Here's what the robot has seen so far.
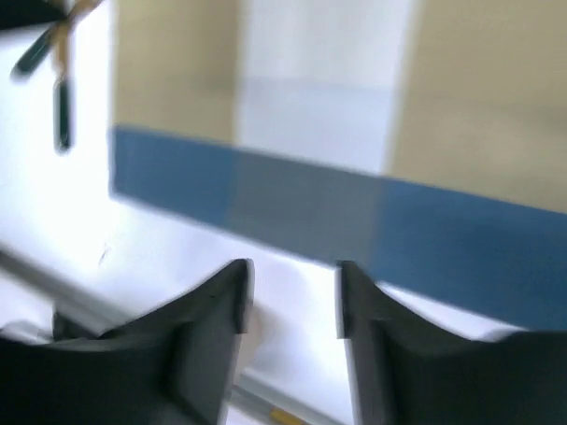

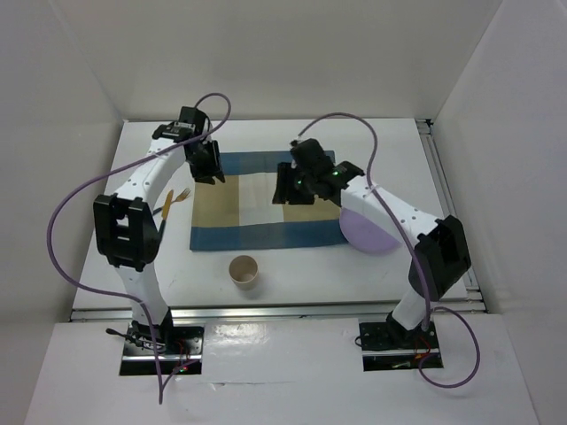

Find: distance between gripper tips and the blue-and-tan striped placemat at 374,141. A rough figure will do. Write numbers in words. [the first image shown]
sixteen centimetres

